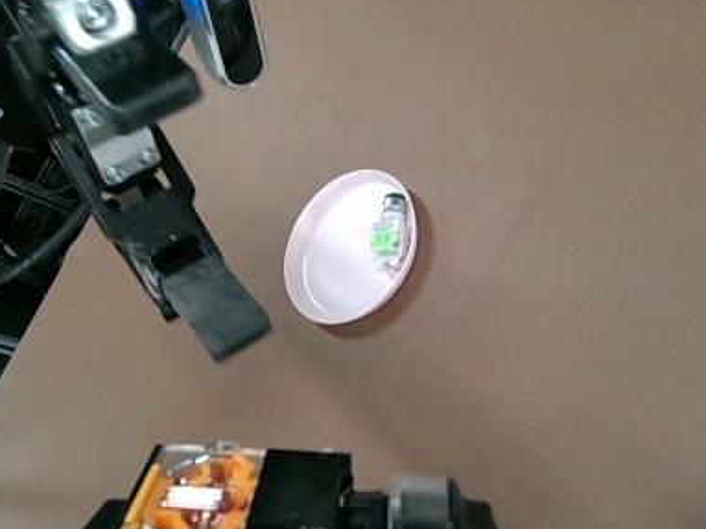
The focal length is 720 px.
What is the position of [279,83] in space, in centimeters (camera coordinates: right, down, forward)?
(-10.5, -25.8, 102.0)

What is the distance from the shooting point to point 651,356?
1.895 feet

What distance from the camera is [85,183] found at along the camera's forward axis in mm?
260

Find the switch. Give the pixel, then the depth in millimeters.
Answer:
(391, 236), 766 millimeters

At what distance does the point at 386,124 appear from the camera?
2.814 ft

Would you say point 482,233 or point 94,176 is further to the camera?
point 482,233

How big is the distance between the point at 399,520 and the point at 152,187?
176 mm

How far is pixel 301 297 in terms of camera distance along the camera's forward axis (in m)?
0.823

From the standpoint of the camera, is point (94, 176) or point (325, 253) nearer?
point (94, 176)

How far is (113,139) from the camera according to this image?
244mm

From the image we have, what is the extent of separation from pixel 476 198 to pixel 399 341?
6.63 inches

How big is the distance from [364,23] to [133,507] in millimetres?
896

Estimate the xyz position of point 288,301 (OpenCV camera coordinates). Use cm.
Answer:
(-7.8, 4.4, 85.9)

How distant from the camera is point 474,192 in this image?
74.3 cm

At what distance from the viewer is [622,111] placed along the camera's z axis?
67.1 cm

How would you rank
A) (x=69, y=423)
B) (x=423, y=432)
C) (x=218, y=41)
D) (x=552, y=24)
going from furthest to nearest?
(x=69, y=423)
(x=552, y=24)
(x=423, y=432)
(x=218, y=41)

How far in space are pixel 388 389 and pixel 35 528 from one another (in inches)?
24.89

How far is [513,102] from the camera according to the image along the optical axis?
0.753 m
